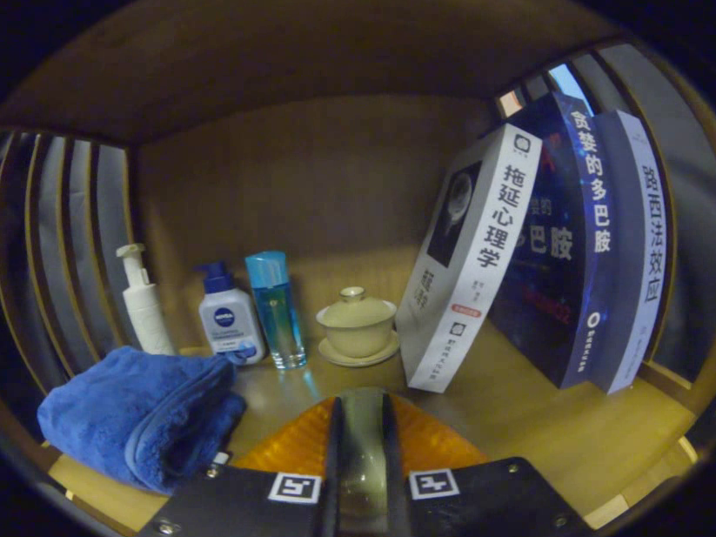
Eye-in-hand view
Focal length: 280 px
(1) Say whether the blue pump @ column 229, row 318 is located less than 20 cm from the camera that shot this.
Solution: No
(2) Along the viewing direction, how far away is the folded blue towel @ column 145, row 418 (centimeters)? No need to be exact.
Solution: 11 cm
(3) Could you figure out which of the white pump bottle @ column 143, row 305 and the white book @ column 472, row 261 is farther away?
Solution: The white pump bottle
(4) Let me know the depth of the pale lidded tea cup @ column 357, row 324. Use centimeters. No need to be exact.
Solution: 25 cm
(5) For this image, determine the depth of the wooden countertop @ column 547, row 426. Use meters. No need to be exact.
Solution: 0.14 m
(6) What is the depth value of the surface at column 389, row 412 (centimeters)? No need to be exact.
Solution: 12 cm
